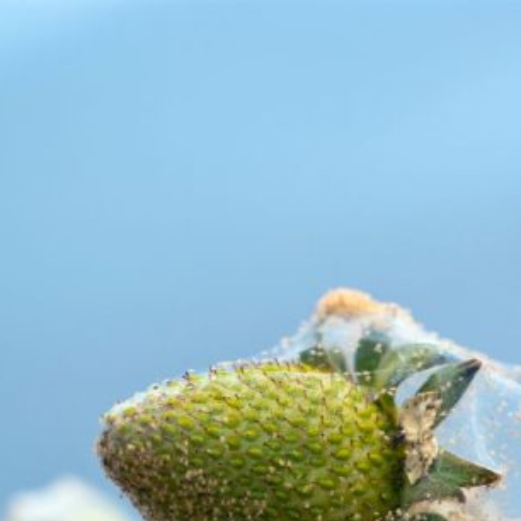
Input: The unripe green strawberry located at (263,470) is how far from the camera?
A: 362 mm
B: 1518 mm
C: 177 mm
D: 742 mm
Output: C
